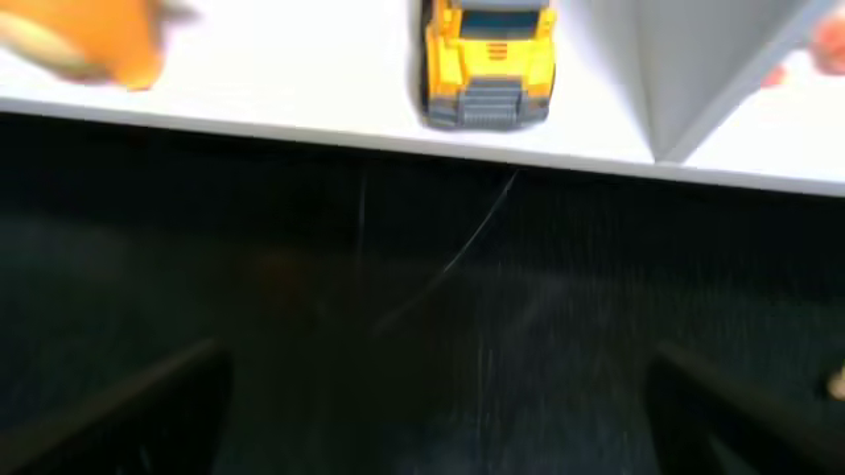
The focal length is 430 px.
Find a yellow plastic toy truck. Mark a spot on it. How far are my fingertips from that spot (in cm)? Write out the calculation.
Where the fingertips would meet: at (414, 397), depth ~ 9.6 cm
Yellow plastic toy truck: at (489, 60), depth ~ 17.5 cm
Forward = object depth - fingertip depth = 17.5 - 9.6 = 7.9 cm
Right of the fingertips ~ 3.1 cm
Down from the fingertips ~ -10.9 cm
Distance = sqrt(forward**2 + right**2 + down**2) = sqrt(7.9**2 + 3.1**2 + (-10.9)**2) = 13.8 cm
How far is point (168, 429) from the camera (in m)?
0.08
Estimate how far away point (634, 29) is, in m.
0.24
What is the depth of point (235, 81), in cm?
22.7
